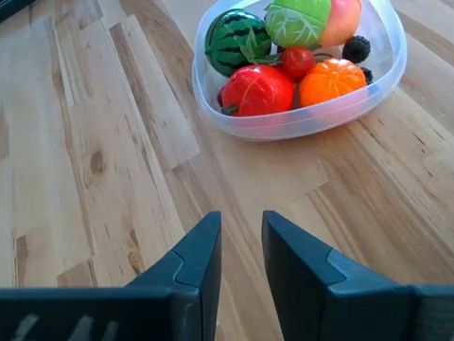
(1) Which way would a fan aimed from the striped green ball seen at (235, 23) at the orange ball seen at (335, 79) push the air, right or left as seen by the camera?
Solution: right
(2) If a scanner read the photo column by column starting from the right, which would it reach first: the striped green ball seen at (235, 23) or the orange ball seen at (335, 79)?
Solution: the orange ball
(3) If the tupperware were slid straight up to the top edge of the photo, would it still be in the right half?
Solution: yes
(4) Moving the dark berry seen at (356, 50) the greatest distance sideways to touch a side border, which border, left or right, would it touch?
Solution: left
